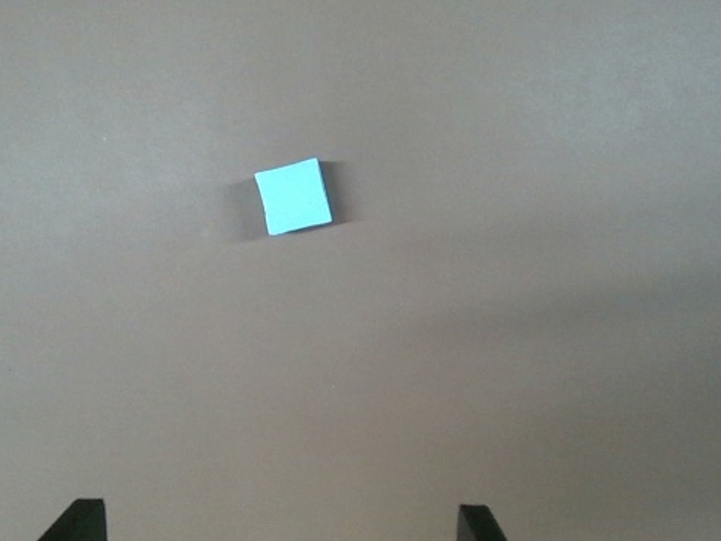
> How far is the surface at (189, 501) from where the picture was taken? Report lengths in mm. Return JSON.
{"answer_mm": 639}
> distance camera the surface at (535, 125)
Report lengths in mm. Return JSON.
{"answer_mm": 613}
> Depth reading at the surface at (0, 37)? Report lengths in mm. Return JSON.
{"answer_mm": 572}
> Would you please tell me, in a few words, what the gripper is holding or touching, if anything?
Nothing, it appears empty.
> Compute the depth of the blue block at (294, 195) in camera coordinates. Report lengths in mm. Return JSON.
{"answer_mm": 553}
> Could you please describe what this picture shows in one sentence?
A small light blue block sits on a plain greyish-brown surface, with the dark tips of a gripper visible at the bottom edge.
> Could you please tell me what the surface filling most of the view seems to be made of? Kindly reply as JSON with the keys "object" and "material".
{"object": "surface", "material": "unclear; it looks smooth, plain and slightly shiny"}
